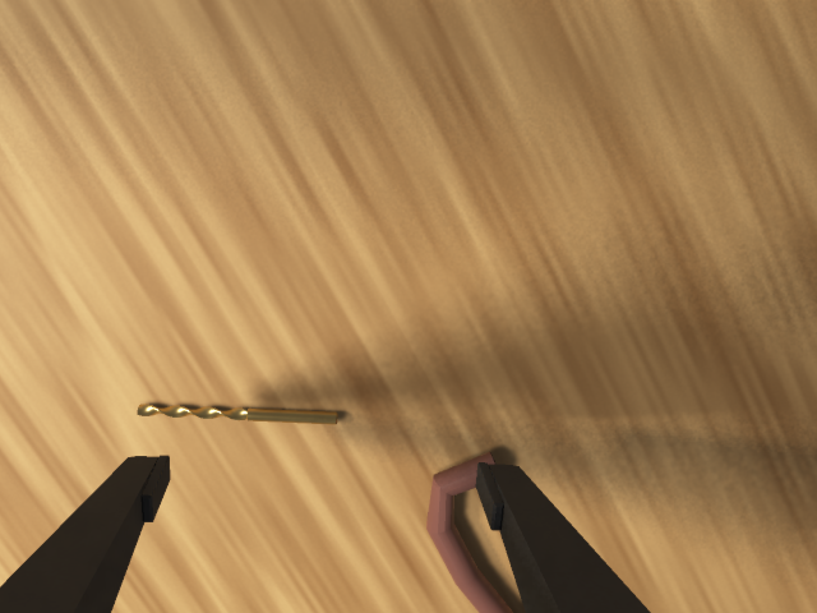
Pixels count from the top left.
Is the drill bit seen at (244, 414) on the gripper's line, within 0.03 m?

yes

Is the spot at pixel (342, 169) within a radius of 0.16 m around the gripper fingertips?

yes

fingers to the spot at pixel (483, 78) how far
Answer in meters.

~0.09 m

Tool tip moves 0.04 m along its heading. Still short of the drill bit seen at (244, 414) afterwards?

no

